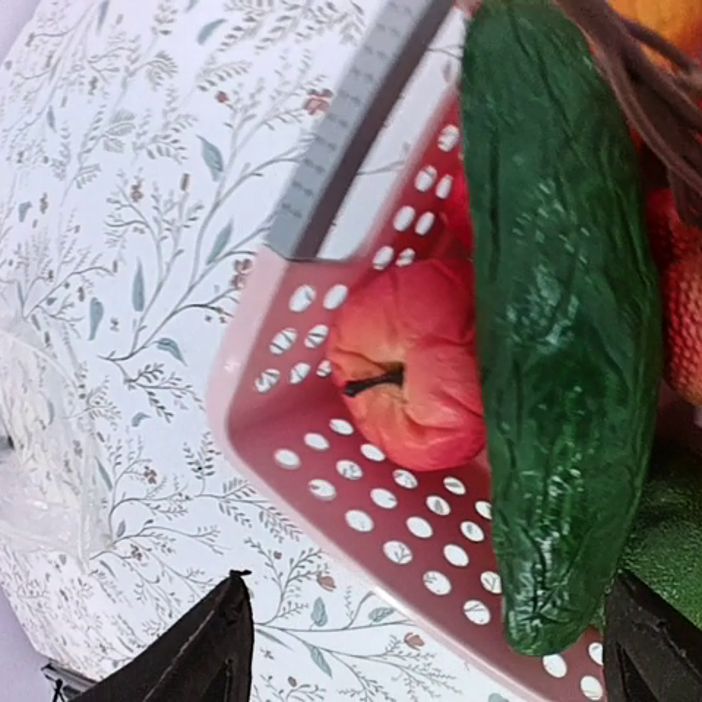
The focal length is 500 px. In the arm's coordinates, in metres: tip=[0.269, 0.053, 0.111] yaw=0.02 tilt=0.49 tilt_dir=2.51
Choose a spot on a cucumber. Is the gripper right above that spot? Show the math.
Cucumber: at (568, 293)
Spot straight below the gripper: (529, 442)
Offset right in the picture ≈ 0.022 m
Offset up in the picture ≈ 0.062 m
Picture right, in the arm's axes = (cos(yaw), sin(yaw)) = (cos(0.02), sin(0.02)) = (1.000, 0.020)
Picture up, in the arm's axes = (-sin(yaw), cos(yaw)) = (-0.020, 1.000)
Move = offset right × picture right + offset up × picture up = 0.022 × (1.000, 0.020) + 0.062 × (-0.020, 1.000) = (0.021, 0.062) m
Target = tip + move = (0.269, 0.053) + (0.021, 0.062) = (0.290, 0.115) m
Length of the move = √(0.021² + 0.062²) = 0.065 m
Lined up (within 0.02 m)? 0.065 ≥ 0.02, so no
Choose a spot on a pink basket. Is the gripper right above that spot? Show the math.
Pink basket: at (411, 533)
Spot straight below the gripper: (529, 442)
Offset right in the picture ≈ -0.024 m
Offset up in the picture ≈ -0.014 m
Picture right, in the arm's axes = (cos(yaw), sin(yaw)) = (cos(0.02), sin(0.02)) = (1.000, 0.020)
Picture up, in the arm's axes = (-sin(yaw), cos(yaw)) = (-0.020, 1.000)
Move = offset right × picture right + offset up × picture up = -0.024 × (1.000, 0.020) + (-0.014) × (-0.020, 1.000) = (-0.024, -0.014) m
Target = tip + move = (0.269, 0.053) + (-0.024, -0.014) = (0.245, 0.039) m
Length of the move = √((-0.024)² + (-0.014)²) = 0.028 m
Lined up (within 0.02 m)? 0.028 ≥ 0.02, so no
